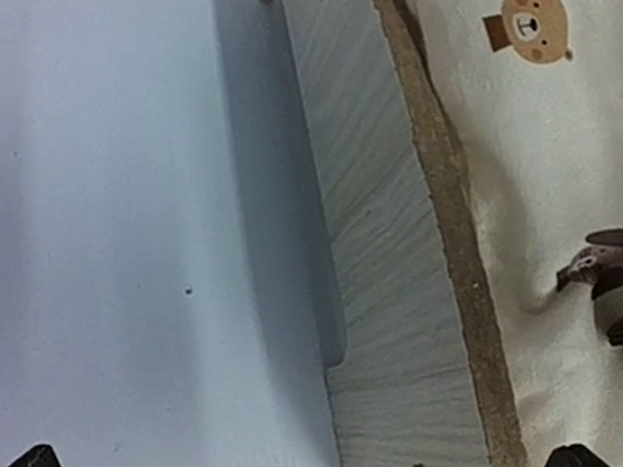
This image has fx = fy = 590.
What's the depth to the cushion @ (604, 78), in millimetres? Approximately 165 mm.
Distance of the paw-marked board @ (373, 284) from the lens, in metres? I'd estimate 0.226 m.
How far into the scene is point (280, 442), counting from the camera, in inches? It's about 11.2 in away.
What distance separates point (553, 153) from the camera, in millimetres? Depth: 164 mm.
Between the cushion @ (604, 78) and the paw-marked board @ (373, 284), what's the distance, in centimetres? I'd say 11.5 cm.
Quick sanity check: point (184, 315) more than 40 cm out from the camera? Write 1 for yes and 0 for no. 0
